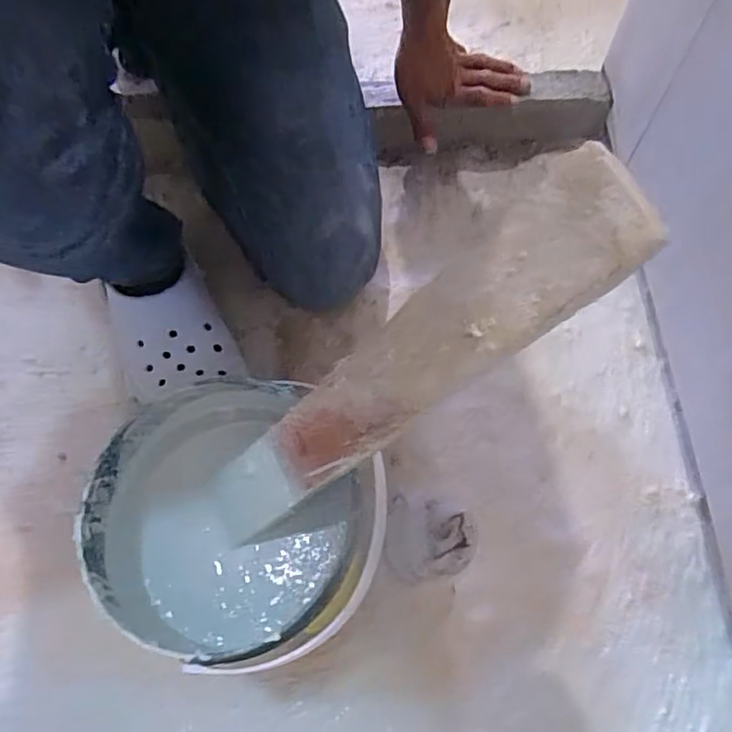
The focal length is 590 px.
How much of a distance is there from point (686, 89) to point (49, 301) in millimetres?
668

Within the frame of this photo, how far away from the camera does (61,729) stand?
20.09 inches

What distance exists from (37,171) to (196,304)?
1.135 ft

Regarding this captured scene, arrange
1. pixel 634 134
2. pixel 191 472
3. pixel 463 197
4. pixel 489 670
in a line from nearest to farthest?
pixel 191 472 < pixel 489 670 < pixel 634 134 < pixel 463 197

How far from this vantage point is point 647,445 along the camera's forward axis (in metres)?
0.58

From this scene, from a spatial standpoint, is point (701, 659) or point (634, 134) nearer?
point (701, 659)

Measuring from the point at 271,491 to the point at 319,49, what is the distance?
363 mm

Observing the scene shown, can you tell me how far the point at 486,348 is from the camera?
27.2 cm

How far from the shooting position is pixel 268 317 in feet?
2.13

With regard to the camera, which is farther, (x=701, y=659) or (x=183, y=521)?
(x=701, y=659)

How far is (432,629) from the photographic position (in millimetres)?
524

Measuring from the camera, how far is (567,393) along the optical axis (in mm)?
596

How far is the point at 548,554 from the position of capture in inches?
21.49

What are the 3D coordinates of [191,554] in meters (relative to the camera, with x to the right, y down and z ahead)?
(-0.120, 0.130, 0.406)

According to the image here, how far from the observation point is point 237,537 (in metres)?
0.41

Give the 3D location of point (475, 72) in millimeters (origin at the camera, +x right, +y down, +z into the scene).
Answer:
(121, -323, 651)

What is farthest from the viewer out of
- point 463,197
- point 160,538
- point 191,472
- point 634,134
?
point 463,197

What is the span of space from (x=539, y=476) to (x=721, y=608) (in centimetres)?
18.7

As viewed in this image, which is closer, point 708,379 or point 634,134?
point 708,379

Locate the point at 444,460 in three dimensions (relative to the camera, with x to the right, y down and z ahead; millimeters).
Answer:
(76, 93, 579)

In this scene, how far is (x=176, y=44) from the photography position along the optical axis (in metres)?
0.46

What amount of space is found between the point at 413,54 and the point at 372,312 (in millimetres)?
265

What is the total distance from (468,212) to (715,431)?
0.35 m
